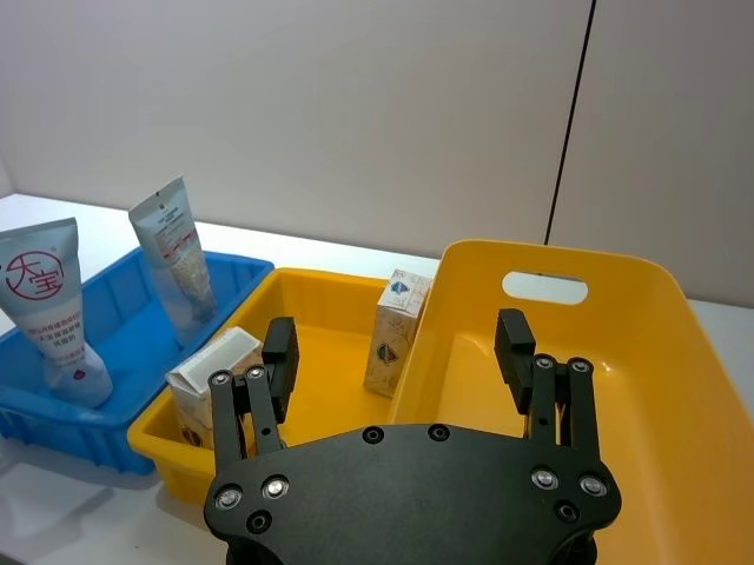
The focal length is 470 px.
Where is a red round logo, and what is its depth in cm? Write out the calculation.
Position in the image: (35, 271)
Edge pixels: (34, 251), (34, 299)
Span in the image = 299 - 251 = 48 px
Physical span ≈ 3.7 cm
Distance = focal length * physical span / span in the image = 470 * 3.7 / 48 = 36.2 cm
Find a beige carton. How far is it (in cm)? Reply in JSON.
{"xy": [404, 294], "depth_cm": 39.1}
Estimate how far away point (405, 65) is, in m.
0.54
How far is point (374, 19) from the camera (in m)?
0.52
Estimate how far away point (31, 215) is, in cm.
77.6
